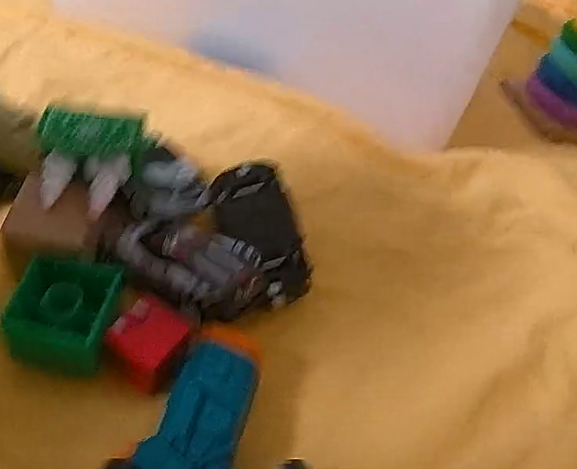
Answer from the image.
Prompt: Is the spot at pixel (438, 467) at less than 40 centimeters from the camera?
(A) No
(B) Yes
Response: B

